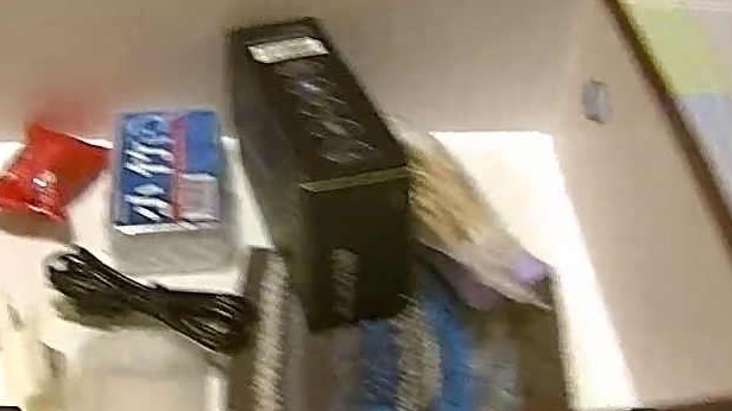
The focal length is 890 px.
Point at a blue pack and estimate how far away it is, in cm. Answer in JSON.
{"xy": [171, 171], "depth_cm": 41.3}
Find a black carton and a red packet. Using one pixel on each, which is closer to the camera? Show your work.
Black carton: pixel (326, 159), depth: about 33.0 cm
Red packet: pixel (35, 171), depth: about 41.4 cm
Comparison: 33.0 < 41.4
Answer: black carton
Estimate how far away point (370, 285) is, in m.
0.358
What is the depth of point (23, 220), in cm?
42.6
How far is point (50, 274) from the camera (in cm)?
37.5
